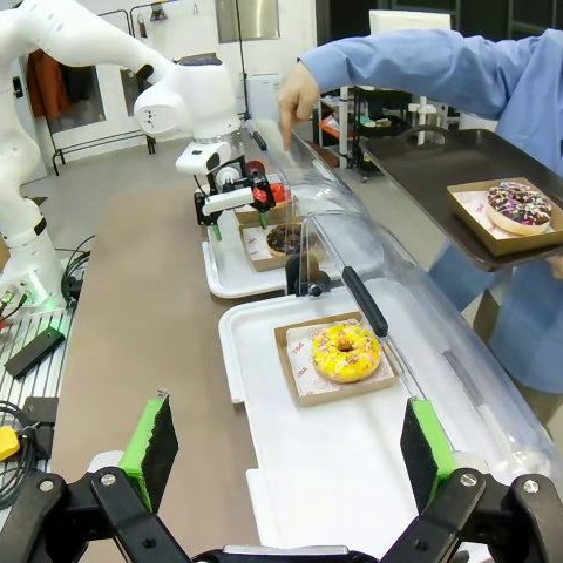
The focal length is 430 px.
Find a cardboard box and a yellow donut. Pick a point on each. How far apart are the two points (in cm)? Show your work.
Cardboard box: pixel (327, 392), depth ≈ 52.3 cm
Yellow donut: pixel (345, 351), depth ≈ 56.4 cm
Offset in the image plane ≈ 5.4 cm
Depth offset = 56.4 - 52.3 = 4.1 cm
Straight-line distance = √(offset in the image plane² + depth offset²) = √(5.4² + 4.1²) = 6.8 cm
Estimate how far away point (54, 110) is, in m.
3.36
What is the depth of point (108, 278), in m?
0.79
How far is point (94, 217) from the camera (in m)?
2.87
